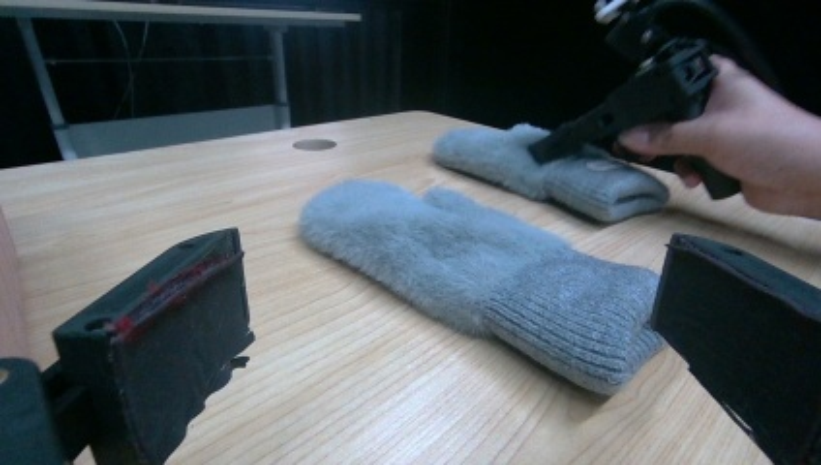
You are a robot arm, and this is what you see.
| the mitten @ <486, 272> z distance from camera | 21.3 centimetres |
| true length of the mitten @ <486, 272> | 21.2 centimetres |
